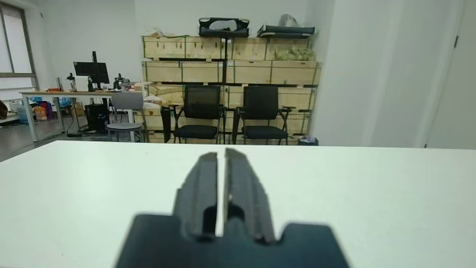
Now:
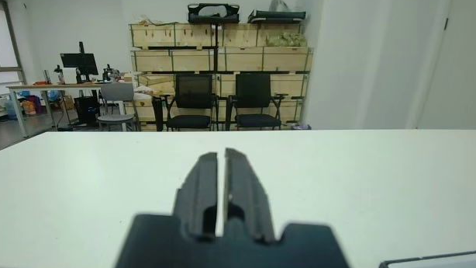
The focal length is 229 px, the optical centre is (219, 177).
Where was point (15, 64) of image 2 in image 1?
[29, 71]
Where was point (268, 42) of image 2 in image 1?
[277, 56]
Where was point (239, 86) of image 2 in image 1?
[247, 98]
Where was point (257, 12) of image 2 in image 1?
[267, 26]
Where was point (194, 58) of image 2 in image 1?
[203, 70]
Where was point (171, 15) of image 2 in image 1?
[181, 27]
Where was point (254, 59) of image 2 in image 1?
[263, 72]
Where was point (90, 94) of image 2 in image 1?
[100, 102]
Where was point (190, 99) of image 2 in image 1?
[198, 109]
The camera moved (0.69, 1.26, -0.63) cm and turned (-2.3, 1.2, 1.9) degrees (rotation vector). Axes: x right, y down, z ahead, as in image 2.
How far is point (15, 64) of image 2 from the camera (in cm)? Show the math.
Same point in image 1: (29, 71)
Lens distortion: too large to triangulate
Estimated depth ≈ 386.6 cm
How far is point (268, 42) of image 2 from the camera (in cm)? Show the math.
Same point in image 1: (277, 56)
Lens distortion: small
Corrected for the turn = (277, 56) rotated by (2.3, -1.2, -1.9) degrees = (269, 43)
Disparity in x = 269 − 268 = 1 px, too small to triangulate
Estimated depth ≈ 286.9 cm
